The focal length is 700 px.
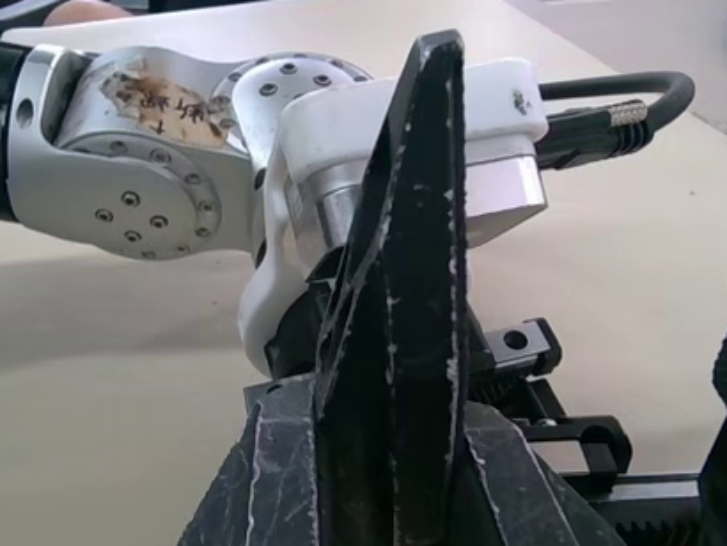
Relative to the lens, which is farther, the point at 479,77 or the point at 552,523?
the point at 479,77

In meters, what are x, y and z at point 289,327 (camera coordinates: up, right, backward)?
(-0.014, -0.018, -0.172)

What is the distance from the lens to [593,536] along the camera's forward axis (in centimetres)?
6.5

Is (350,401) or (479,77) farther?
(479,77)

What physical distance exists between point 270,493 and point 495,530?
0.021m

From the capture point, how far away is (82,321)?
0.856ft

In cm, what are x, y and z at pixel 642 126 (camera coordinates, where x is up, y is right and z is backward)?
(3.0, 5.8, -14.9)

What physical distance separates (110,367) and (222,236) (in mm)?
63

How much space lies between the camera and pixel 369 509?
76 mm

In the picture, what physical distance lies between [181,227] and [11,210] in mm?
55

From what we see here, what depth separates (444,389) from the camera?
71 millimetres

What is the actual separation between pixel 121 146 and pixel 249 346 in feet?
0.245

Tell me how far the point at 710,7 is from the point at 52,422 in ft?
1.831

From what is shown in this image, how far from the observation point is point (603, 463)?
0.122 meters

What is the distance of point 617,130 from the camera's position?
0.488 feet

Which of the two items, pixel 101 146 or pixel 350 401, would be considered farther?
pixel 101 146

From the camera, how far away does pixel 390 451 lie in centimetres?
7.3

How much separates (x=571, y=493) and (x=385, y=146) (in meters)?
0.041

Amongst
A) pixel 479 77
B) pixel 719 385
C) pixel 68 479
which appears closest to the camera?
pixel 719 385

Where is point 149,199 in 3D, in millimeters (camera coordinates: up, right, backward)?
(23, -66, -215)

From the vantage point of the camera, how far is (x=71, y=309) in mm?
267

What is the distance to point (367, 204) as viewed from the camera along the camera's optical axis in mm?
78

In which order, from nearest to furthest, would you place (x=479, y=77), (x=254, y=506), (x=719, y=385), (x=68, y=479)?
1. (x=254, y=506)
2. (x=719, y=385)
3. (x=479, y=77)
4. (x=68, y=479)
